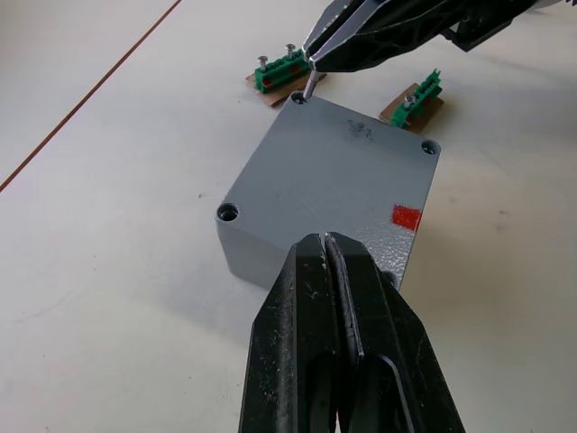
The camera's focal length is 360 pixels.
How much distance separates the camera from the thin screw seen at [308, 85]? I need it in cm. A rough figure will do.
Maybe 16 centimetres.
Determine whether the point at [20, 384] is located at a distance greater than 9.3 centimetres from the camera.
Yes
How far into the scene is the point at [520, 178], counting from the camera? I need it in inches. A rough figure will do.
The depth is 9 inches.
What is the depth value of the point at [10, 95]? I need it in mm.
220 millimetres, roughly.
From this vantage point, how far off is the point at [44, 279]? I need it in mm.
Close to 169 millimetres.
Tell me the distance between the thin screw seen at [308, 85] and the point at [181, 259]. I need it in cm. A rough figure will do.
Approximately 10 centimetres.
